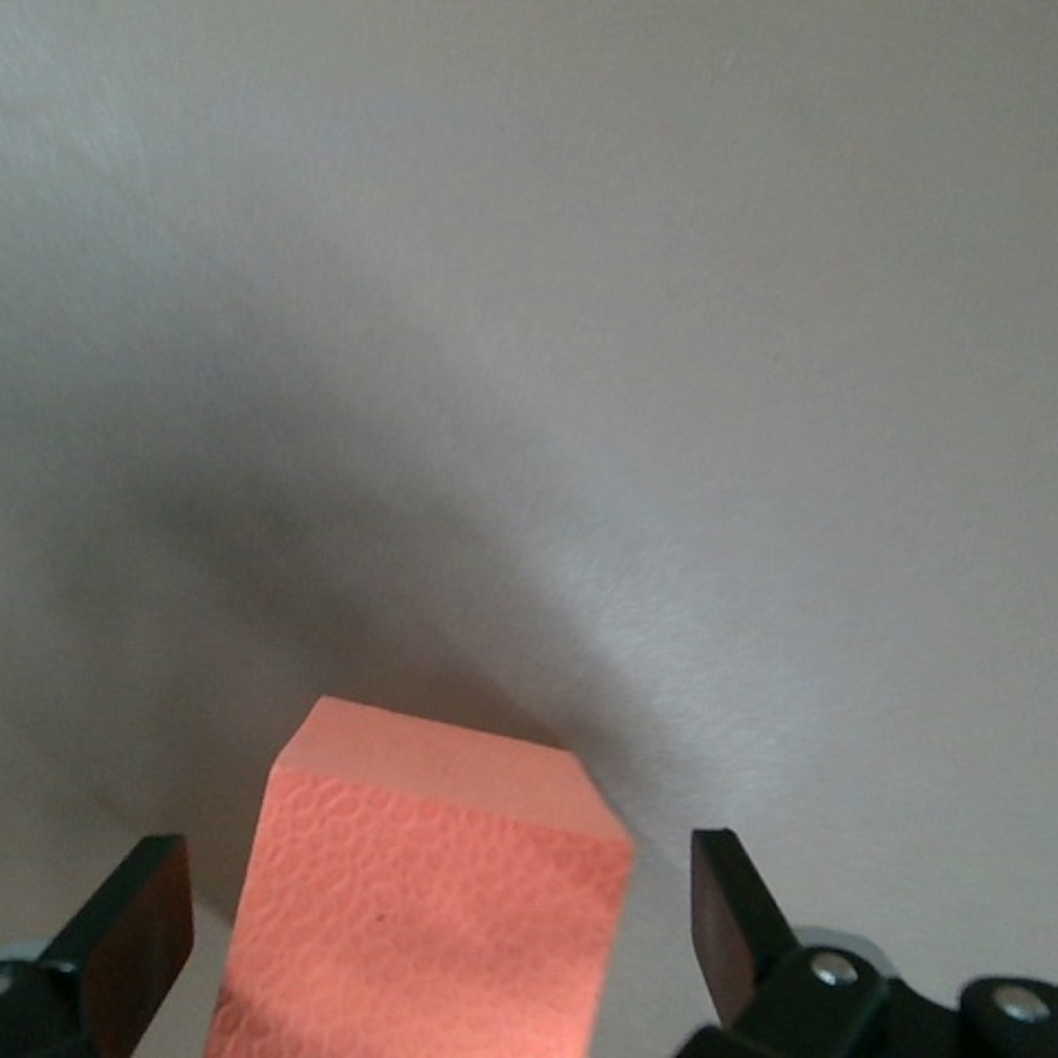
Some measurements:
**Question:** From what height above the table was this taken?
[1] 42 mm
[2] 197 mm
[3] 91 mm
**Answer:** 2

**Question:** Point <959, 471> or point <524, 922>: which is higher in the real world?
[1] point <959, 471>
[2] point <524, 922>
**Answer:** 2

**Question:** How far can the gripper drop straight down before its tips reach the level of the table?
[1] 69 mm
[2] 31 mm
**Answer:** 2

